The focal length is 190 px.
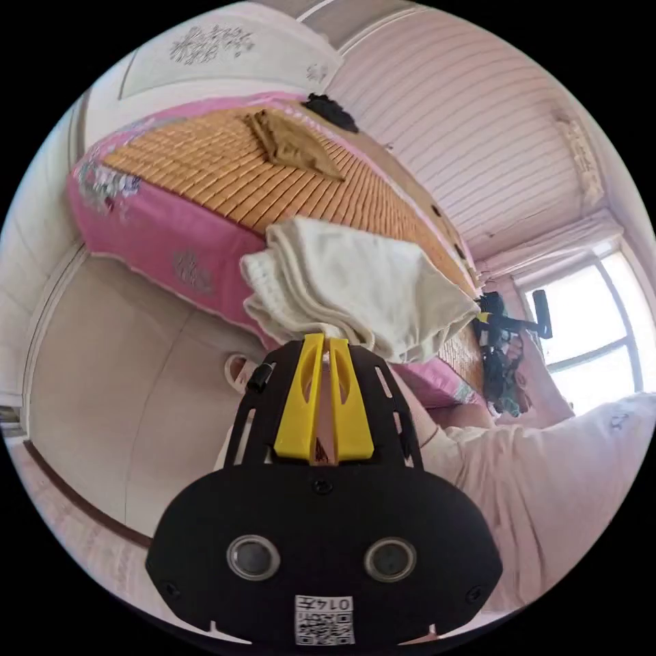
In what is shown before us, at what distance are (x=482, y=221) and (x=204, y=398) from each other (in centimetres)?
282.1

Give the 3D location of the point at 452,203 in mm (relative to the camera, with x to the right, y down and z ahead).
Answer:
(1317, -1406, 1505)

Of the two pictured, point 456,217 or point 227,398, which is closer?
point 227,398

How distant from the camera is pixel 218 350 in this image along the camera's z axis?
62.3 centimetres

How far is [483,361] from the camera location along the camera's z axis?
829mm

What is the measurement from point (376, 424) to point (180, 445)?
0.731 m

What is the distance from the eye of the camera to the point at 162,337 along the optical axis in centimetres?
51.4

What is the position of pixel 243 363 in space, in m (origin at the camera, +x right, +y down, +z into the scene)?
(-0.307, 0.101, 0.641)

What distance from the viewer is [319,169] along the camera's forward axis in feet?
1.320

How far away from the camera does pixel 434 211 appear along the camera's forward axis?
1.262m

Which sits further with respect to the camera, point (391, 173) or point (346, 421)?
point (391, 173)

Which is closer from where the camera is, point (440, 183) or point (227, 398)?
point (227, 398)

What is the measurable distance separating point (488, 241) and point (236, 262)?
9.061 ft

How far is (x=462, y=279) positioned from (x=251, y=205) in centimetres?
123.6

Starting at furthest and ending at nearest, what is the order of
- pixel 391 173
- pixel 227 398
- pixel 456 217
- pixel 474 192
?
pixel 456 217, pixel 474 192, pixel 391 173, pixel 227 398

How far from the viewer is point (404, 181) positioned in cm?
105.2

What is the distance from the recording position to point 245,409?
0.072m

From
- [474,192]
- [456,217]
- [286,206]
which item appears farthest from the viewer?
[456,217]

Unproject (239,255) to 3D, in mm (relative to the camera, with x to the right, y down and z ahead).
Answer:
(-145, -127, 273)

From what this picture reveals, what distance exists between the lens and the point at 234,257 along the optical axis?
0.275 meters

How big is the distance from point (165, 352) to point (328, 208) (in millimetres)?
671

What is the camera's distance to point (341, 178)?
45.1 cm

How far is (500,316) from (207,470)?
143.9 centimetres
